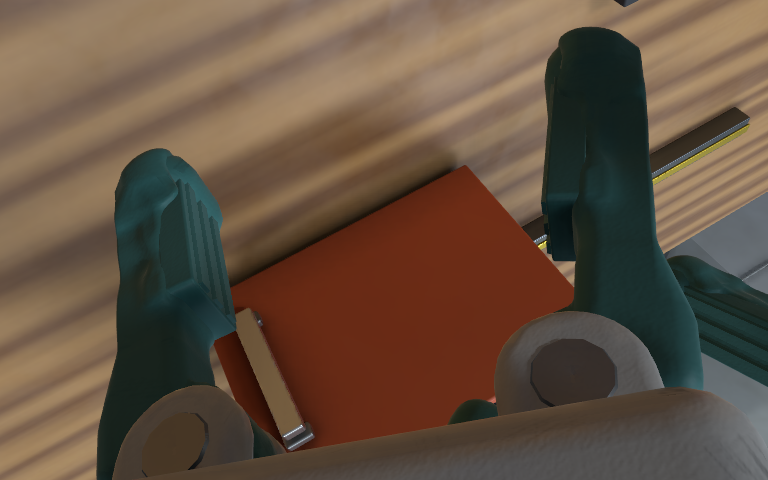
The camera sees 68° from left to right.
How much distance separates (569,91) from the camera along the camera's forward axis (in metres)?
0.10

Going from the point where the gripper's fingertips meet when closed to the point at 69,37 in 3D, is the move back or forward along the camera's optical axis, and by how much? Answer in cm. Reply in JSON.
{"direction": "forward", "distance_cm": 12.8}

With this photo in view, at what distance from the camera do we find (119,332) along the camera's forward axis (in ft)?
0.30

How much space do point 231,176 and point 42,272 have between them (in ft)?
0.40

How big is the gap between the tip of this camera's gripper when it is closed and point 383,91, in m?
0.25

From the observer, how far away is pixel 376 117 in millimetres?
374

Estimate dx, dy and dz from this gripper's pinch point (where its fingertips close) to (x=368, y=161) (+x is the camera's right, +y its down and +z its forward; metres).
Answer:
(-0.007, -0.032, 0.280)

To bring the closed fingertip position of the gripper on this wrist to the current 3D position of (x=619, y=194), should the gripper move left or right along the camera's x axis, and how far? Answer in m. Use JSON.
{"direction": "right", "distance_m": 0.037}

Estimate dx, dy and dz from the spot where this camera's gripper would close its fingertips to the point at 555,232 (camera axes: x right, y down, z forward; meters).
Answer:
(0.030, 0.021, -0.031)

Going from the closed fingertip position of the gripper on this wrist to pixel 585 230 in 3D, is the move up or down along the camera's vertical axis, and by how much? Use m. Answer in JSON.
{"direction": "down", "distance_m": 0.021}

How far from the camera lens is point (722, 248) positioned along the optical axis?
136.64 inches

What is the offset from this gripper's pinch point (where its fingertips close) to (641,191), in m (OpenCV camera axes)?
(0.040, 0.016, -0.040)

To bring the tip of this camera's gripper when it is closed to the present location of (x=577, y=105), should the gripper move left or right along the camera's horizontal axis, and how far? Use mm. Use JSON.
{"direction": "right", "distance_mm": 36}

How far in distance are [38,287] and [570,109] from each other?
0.34 metres

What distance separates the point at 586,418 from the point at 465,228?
368mm

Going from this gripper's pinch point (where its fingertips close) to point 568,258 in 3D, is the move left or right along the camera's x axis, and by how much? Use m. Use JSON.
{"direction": "right", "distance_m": 0.034}

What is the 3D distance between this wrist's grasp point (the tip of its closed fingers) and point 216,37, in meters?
0.20

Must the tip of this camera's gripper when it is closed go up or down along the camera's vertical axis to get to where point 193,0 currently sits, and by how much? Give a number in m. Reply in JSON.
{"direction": "up", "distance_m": 0.087}

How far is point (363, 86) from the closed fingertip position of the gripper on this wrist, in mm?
240

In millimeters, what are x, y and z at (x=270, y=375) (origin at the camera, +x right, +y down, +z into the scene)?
(-69, 82, 347)
